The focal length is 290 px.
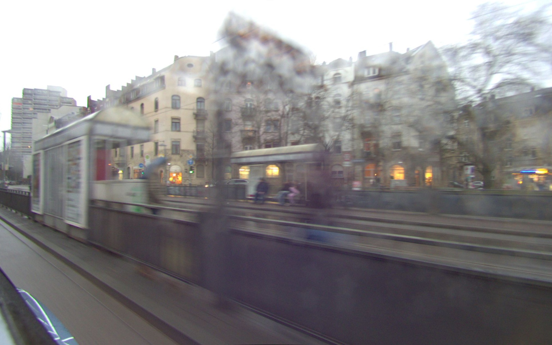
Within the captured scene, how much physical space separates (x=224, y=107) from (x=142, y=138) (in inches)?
182

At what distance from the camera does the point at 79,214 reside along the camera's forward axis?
19.4 feet

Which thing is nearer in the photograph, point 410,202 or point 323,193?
point 323,193

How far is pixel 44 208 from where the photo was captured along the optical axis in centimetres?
821

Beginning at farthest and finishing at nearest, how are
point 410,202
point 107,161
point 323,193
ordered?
point 410,202 → point 107,161 → point 323,193

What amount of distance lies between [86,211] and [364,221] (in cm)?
808

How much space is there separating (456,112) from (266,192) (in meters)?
13.9

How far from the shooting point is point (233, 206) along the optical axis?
48.1 ft

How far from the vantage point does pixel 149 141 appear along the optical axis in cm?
689

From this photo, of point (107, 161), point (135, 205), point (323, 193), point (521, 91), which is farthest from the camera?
point (521, 91)

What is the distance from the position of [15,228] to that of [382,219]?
11163 mm

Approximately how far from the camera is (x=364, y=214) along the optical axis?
34.9 ft

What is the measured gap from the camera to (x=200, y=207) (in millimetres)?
15647

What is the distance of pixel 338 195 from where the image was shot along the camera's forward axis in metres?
2.52

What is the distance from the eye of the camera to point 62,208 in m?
7.61

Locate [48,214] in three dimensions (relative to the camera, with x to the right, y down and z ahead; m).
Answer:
(-6.21, 1.17, 7.96)

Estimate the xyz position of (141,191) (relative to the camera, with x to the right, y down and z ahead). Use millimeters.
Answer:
(-2258, 340, 4966)

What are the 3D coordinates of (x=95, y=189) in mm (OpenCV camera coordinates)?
(-3542, 339, 5750)

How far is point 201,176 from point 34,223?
9.24 meters

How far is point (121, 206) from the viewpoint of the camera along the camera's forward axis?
4.87 metres

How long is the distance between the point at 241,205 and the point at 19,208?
899 cm

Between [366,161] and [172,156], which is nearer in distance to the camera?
[366,161]

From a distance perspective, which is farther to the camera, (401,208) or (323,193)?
(401,208)
